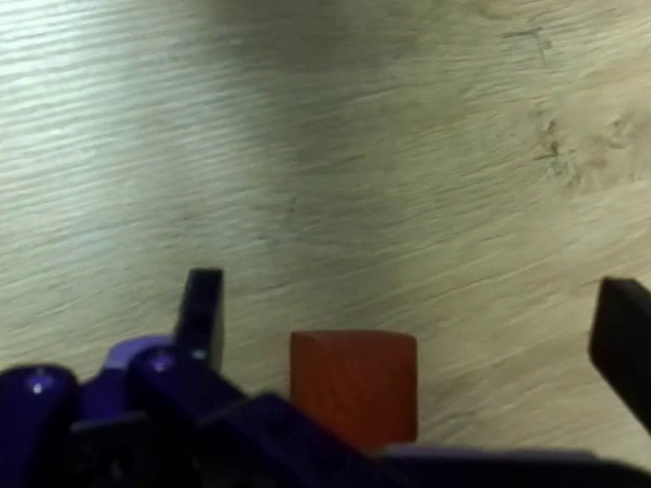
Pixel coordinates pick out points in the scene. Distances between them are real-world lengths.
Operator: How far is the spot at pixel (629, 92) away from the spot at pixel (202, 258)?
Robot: Approximately 22.4 centimetres
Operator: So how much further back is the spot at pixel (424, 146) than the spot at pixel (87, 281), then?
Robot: Approximately 4.8 centimetres
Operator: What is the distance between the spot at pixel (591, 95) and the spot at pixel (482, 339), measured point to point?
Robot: Approximately 13.0 centimetres
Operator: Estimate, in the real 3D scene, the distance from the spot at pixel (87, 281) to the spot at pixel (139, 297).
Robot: Approximately 2.2 centimetres
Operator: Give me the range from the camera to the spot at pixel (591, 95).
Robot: Approximately 34.5 centimetres
